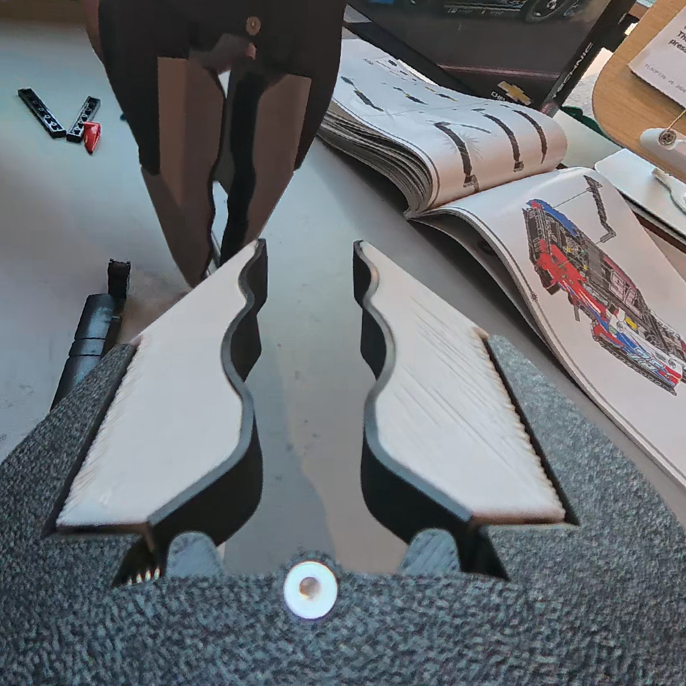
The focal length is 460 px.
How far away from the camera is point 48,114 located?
0.813 feet

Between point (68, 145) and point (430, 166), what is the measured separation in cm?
21.8

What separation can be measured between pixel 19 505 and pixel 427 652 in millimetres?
55

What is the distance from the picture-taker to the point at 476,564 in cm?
7.0

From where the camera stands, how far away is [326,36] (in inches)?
6.65

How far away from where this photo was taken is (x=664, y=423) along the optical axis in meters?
0.279

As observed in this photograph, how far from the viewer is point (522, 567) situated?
2.48 inches

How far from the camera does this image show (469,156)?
12.29 inches

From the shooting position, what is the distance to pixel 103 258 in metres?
0.212

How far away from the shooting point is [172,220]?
180mm

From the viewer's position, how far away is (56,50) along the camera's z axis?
0.295m

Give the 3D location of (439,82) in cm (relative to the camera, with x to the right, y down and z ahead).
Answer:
(10.9, -30.3, 50.4)

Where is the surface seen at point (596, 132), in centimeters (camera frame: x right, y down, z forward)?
(33.3, -28.7, 60.6)

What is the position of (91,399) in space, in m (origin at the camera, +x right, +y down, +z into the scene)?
(-0.044, 0.009, 0.079)
